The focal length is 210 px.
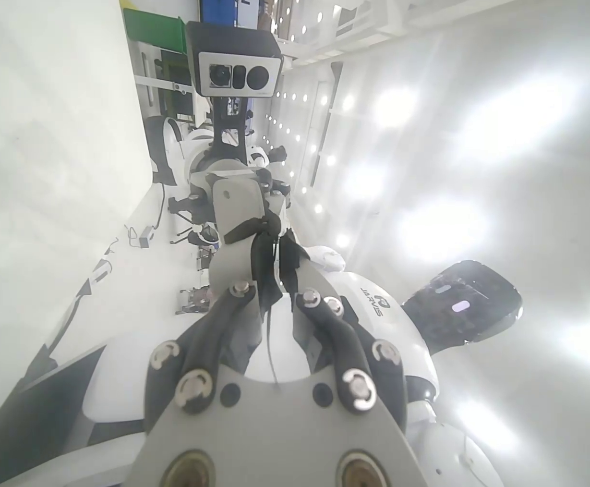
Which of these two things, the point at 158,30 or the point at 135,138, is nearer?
the point at 135,138

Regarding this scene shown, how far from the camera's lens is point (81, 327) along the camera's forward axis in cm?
133.4

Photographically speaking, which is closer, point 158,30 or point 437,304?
point 437,304

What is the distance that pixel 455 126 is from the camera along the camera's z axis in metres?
4.100

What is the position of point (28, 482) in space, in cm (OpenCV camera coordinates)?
(-39.3, 35.2, 29.1)

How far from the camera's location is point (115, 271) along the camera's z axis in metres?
1.739

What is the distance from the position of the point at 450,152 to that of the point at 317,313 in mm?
5262

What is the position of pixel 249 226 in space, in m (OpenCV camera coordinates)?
(-0.028, -0.010, 0.128)

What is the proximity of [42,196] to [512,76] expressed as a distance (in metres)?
5.456

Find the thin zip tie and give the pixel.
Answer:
(268, 320)

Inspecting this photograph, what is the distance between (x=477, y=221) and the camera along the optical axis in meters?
3.883

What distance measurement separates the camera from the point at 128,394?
32.9cm

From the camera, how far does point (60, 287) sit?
0.984ft

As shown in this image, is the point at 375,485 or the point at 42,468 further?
the point at 42,468

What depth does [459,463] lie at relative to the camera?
1.027ft

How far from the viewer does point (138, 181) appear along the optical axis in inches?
21.73

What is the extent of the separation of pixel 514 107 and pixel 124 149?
5118mm

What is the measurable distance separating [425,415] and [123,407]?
1.606ft
